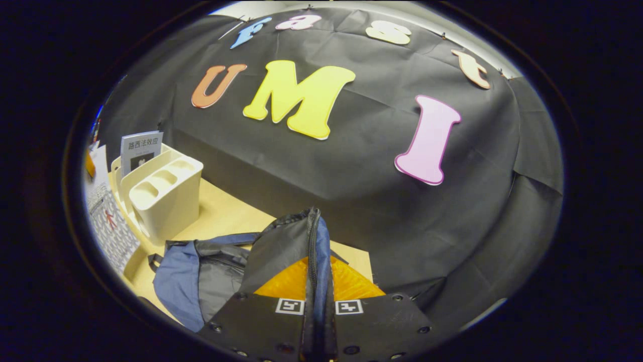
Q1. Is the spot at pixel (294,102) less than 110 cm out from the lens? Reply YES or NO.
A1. YES

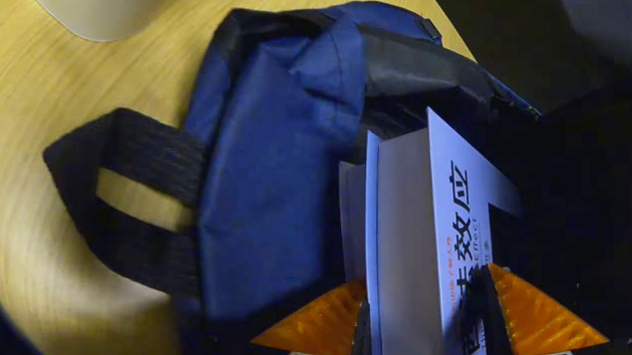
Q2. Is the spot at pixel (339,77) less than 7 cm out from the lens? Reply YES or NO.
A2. NO

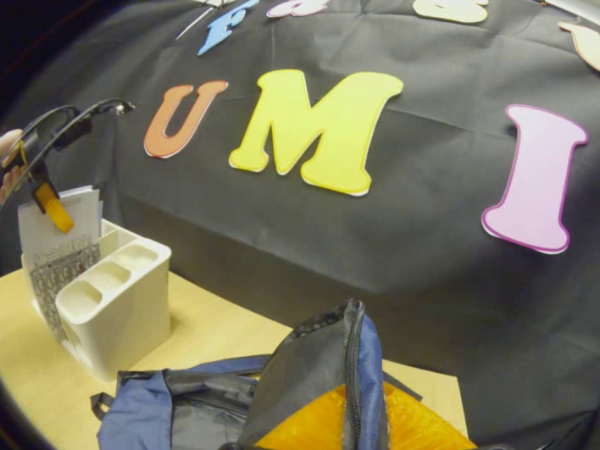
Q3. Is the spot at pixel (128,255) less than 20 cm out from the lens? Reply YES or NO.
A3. NO

